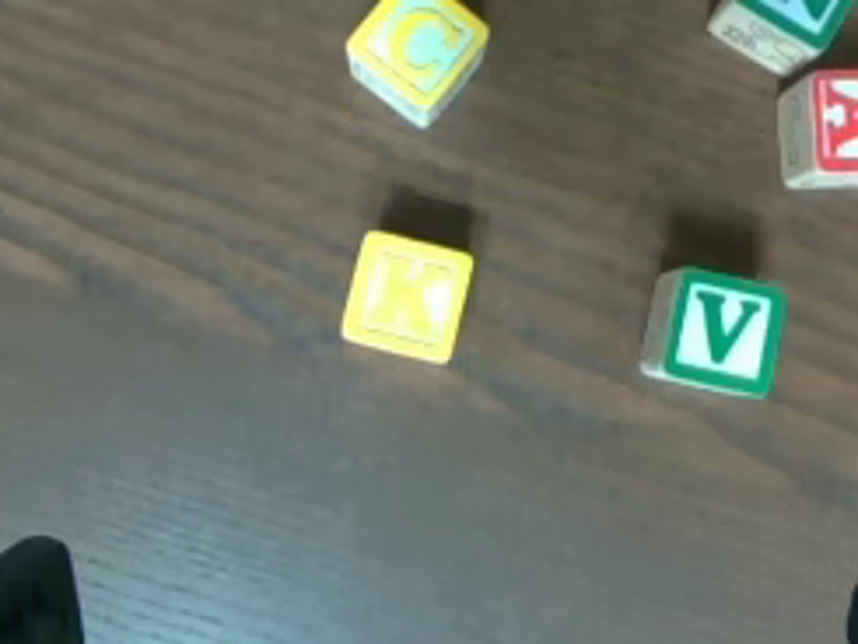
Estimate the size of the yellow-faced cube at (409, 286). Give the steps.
Actual size ≈ 3.0 cm
Edge pixels: (393, 353), (420, 244)
Apparent size = √((420 − 393)² + (353 − 244)²) = 112 px
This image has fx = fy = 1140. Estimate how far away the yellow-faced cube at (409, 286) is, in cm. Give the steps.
Distance from the camera = focal length × actual size / apparent size = 1140 × 3.0 / 112 = 30.5 cm
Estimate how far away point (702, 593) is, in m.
0.330
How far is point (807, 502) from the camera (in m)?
0.335
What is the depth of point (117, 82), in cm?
34.1
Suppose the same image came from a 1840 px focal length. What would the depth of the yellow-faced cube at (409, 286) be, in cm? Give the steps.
Distance from the camera = focal length × actual size / apparent size = 1840 × 3.0 / 112 = 49.3 cm
